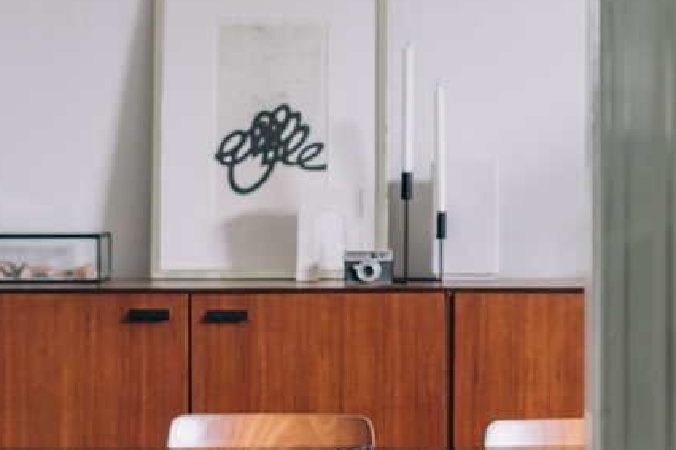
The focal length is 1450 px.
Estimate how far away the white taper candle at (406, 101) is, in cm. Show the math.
Edge pixels: (409, 43), (406, 173)
True size ~ 36.7 cm
Size in pixels = sqrt((409 - 406)**2 + (173 - 43)**2) = 130 px
Depth = focal length * true size / size in pixels = 1450 * 36.7 / 130 = 409.3 cm
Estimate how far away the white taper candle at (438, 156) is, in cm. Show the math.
Edge pixels: (437, 84), (440, 213)
True size ~ 36.6 cm
Size in pixels = sqrt((440 - 437)**2 + (213 - 84)**2) = 129 px
Depth = focal length * true size / size in pixels = 1450 * 36.6 / 129 = 411.4 cm
